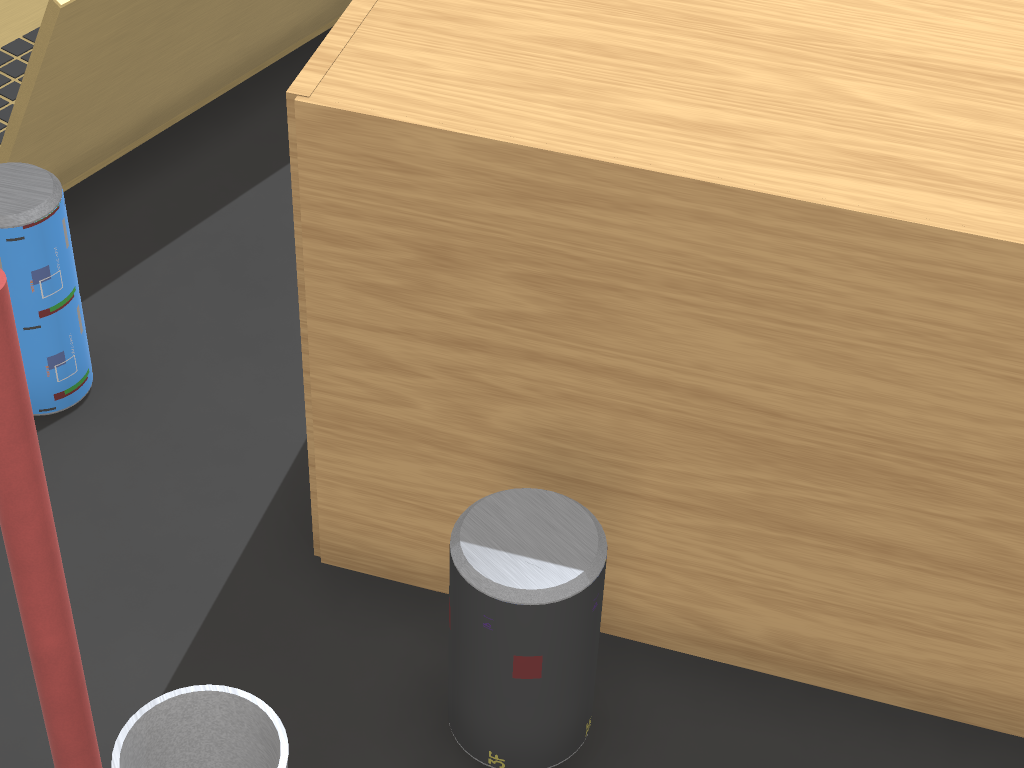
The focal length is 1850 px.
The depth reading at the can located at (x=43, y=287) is 93.7 centimeters.
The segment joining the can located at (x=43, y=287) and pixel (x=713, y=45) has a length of 37.1 centimeters.
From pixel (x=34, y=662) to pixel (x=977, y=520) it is 39.0 centimeters.
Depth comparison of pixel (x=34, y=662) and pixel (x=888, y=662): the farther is pixel (x=888, y=662).
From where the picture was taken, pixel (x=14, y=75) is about 121.7 centimeters away.
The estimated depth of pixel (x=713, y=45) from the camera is 78.0 centimeters.
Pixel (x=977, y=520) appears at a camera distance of 77.7 centimeters.
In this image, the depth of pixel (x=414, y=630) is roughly 89.1 centimeters.
